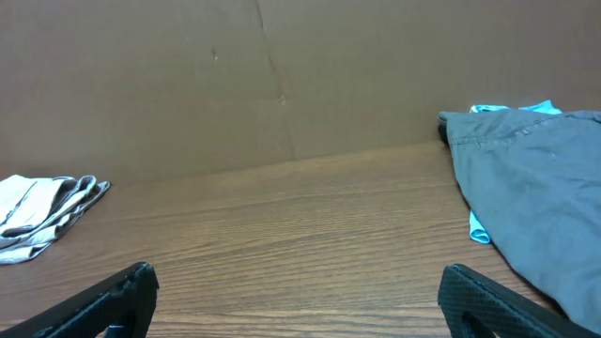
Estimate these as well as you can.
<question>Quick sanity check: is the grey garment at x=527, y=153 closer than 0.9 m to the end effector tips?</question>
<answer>yep</answer>
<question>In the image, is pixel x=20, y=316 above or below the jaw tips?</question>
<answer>below</answer>
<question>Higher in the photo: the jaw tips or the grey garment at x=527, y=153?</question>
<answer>the grey garment at x=527, y=153</answer>
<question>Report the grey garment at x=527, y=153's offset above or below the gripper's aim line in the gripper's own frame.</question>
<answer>0.077 m down</answer>
